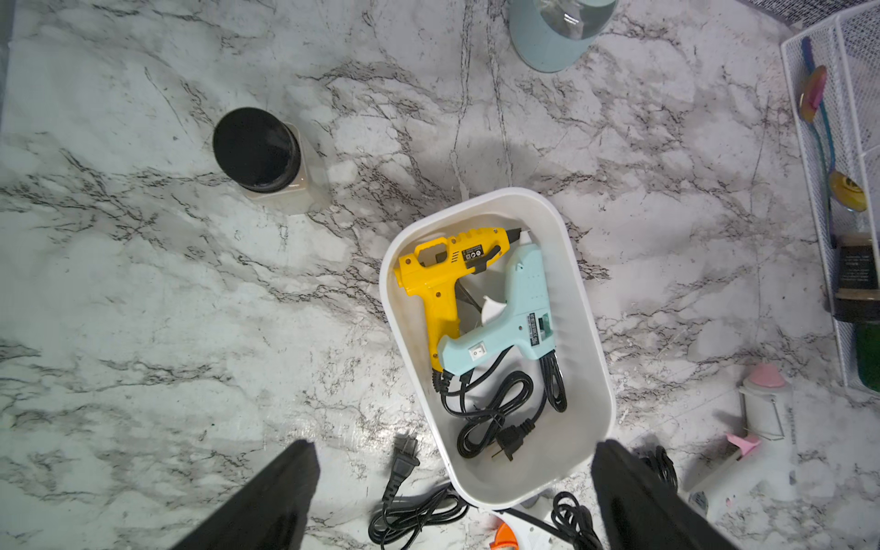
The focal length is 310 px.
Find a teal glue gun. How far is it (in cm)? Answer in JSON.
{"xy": [518, 325], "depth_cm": 27.1}
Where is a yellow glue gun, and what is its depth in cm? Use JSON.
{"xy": [475, 249], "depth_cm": 25.5}
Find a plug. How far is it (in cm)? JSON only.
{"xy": [508, 438], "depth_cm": 30.3}
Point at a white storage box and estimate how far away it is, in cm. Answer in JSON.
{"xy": [496, 484], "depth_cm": 27.5}
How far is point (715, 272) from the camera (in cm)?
36.8
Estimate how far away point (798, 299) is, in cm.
39.7
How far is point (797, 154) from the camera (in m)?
0.376
